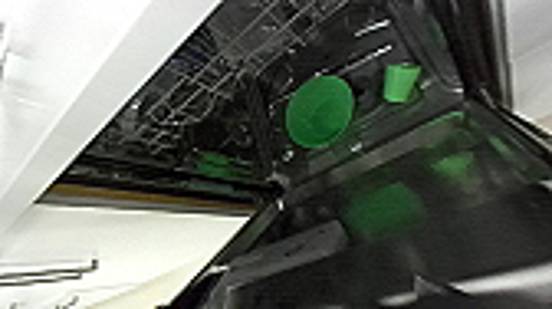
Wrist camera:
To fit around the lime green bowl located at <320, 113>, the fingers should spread 148 mm.
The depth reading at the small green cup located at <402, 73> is 629 mm.
